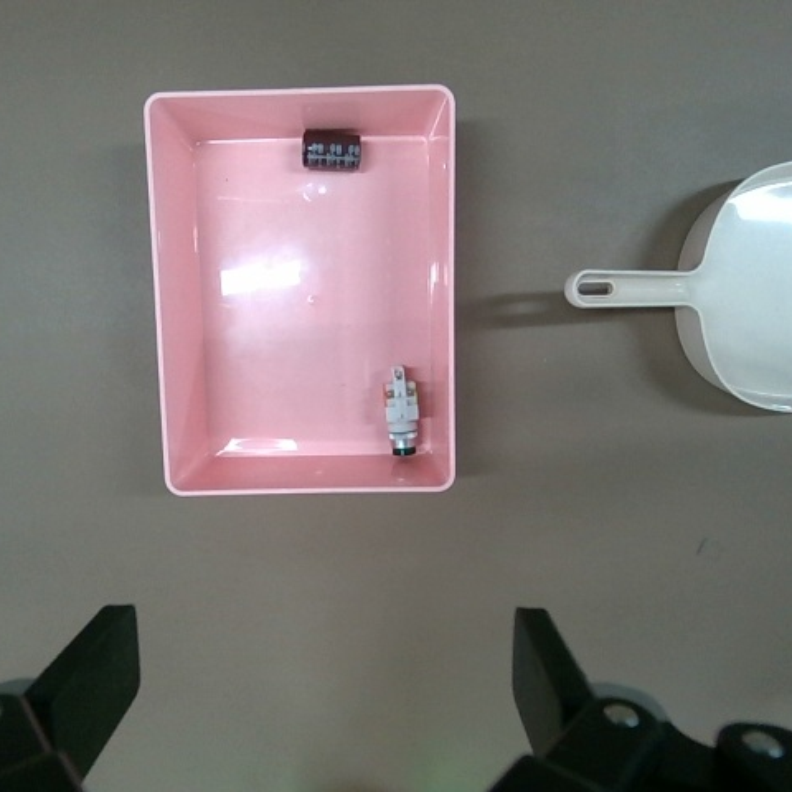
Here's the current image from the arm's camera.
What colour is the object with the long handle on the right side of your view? White
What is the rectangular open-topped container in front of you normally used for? Holding or sorting items
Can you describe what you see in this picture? A pink rectangular bin holding a dark cylindrical component and a small white part with a metal end sits on a grey surface, with a white handled container to the right and black gripper fingers at the bottom.
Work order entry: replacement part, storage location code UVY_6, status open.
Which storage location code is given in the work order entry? The storage location code is UVY_6.
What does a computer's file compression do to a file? Reduces its storage size
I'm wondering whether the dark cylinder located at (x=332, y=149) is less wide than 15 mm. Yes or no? no
